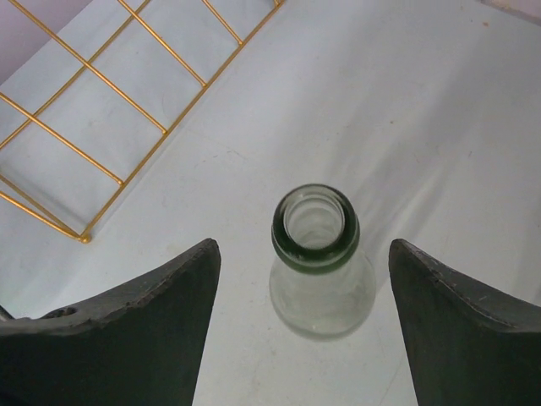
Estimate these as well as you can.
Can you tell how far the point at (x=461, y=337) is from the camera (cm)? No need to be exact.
7

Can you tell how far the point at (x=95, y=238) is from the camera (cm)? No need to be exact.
47

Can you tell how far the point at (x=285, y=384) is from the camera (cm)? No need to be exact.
37

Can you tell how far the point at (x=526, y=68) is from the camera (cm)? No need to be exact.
46

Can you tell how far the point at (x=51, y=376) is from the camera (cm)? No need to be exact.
6

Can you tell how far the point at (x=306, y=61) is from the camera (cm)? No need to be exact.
51

